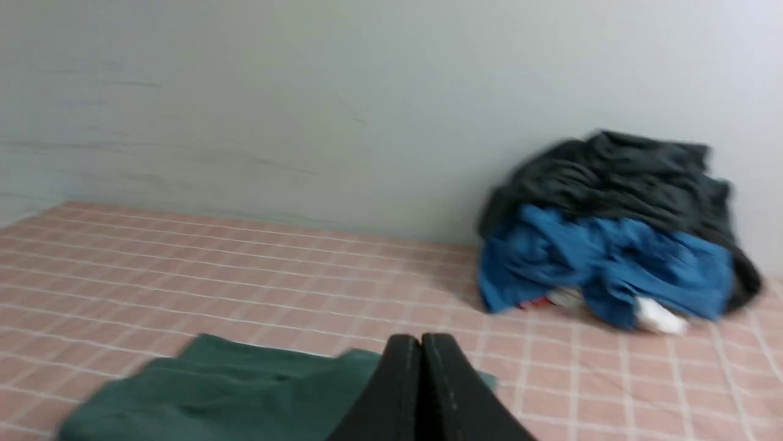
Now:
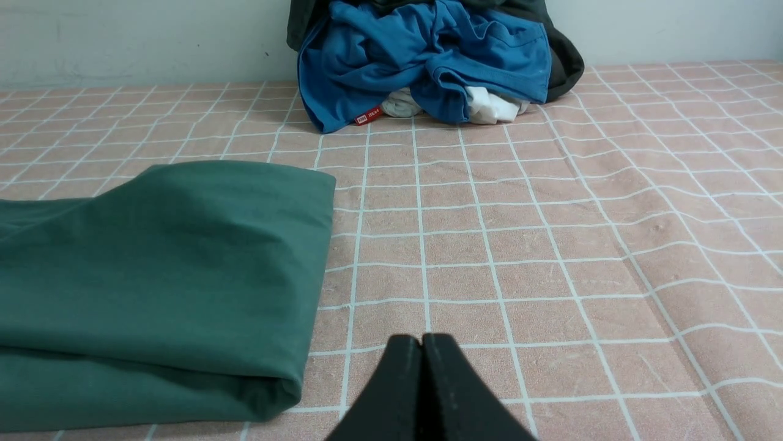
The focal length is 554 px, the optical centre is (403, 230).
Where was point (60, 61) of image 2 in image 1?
[284, 205]
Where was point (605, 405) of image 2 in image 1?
out of view
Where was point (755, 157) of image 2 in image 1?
out of view
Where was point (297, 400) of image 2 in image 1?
out of view
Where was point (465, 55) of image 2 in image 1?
[641, 265]
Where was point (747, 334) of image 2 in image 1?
out of view
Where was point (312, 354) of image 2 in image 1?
out of view
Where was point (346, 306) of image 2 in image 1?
out of view
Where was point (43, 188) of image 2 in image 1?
[258, 329]
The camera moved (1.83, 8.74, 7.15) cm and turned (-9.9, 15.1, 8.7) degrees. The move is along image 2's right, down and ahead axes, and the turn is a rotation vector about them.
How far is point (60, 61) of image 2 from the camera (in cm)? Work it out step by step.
Same point in image 1: (284, 205)
Lens distortion: small
Without the rotation = (284, 205) rotated by (9.9, -15.1, -8.7) degrees = (103, 132)
Parallax in y = 132 - 61 = 71 px
Pixels from centre = 132 - 230 = -98 px
Depth = (focal length * move down - pixels from centre * move ahead) / parallax = (554 * 8.74 - (-98) * 7.15) / 71 = (4841.96 - (-700.7)) / 71 = 5542.66 / 71 = 78.1 cm
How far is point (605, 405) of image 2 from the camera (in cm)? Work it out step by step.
Same point in image 1: out of view, so can't triangulate
Estimated depth ≈ 29.5 cm
